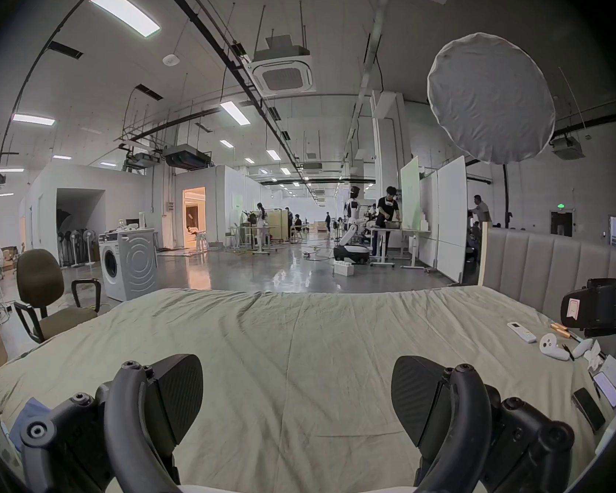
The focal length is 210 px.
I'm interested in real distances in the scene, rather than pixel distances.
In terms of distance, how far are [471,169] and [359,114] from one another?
18.613ft

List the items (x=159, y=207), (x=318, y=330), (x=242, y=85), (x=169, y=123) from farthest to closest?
(x=159, y=207) > (x=169, y=123) > (x=242, y=85) > (x=318, y=330)

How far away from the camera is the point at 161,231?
6.222 metres

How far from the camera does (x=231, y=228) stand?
6.916 m

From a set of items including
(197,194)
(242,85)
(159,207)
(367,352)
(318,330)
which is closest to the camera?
(367,352)

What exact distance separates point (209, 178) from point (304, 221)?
3.823 metres

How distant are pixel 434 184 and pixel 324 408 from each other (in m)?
3.955

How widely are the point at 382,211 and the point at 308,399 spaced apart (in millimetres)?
4176

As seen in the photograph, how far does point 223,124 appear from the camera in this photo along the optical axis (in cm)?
628.3

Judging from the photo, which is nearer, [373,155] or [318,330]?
[318,330]

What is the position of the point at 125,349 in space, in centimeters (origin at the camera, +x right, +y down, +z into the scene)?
(-55.4, 30.6, 41.8)

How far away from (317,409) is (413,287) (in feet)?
8.861

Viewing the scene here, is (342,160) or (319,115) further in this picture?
(342,160)

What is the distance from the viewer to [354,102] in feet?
18.739

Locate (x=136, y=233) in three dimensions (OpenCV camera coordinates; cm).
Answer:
(-202.2, -19.3, 193.6)

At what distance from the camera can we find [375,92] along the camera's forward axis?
5.145 meters

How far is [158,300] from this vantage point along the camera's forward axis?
0.851m

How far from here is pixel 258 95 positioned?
407.4cm

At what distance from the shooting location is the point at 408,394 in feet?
0.266

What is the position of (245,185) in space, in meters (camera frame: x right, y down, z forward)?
(-2.408, -2.434, 7.778)

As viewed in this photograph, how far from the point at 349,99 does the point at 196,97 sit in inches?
183.06

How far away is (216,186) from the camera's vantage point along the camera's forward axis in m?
6.806

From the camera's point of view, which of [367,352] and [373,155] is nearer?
[367,352]
